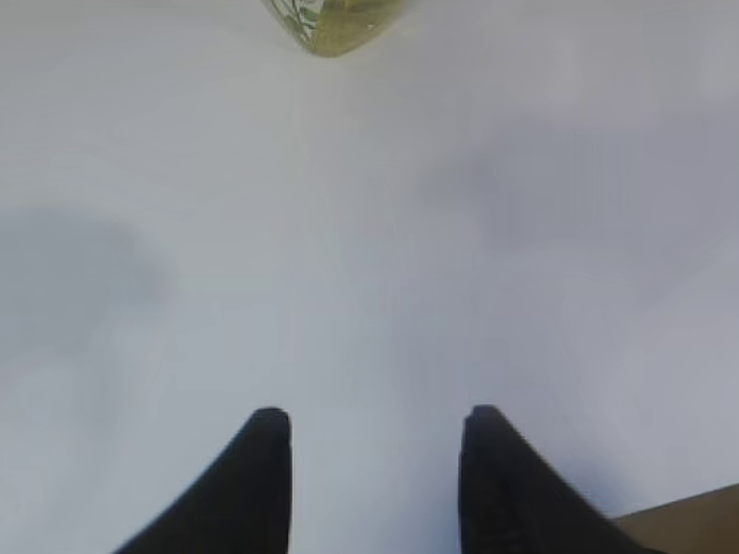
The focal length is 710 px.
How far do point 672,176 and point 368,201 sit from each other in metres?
0.170

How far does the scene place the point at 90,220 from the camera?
12.81 inches

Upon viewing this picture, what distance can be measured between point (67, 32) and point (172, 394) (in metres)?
0.175

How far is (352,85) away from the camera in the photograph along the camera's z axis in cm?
35.8

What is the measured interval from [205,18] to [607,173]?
22.0 centimetres

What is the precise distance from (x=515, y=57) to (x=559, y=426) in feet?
0.632

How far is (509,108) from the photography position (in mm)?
374

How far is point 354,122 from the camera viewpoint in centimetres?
35.6

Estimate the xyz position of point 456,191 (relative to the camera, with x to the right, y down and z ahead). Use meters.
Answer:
(0.044, -0.044, 0.363)

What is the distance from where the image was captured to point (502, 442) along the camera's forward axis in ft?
0.341

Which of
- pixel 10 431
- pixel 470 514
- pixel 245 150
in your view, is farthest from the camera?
pixel 245 150

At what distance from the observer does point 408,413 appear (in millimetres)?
346

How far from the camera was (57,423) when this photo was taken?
0.314 m

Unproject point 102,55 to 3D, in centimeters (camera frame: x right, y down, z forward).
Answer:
(-12.5, -10.3, 33.5)

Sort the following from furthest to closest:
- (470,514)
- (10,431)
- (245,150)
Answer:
(245,150) > (10,431) > (470,514)

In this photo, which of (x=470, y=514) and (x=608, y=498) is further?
(x=608, y=498)

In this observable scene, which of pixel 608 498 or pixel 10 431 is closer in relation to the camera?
pixel 10 431

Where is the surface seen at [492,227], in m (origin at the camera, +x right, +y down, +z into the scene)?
(0.063, -0.025, 0.365)

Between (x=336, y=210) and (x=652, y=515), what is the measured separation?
0.222 metres

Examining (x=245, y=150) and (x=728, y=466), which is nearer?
(x=245, y=150)

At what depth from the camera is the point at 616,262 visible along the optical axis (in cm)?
37.8

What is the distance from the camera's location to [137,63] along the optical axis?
1.107ft

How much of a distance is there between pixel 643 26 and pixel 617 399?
0.204m
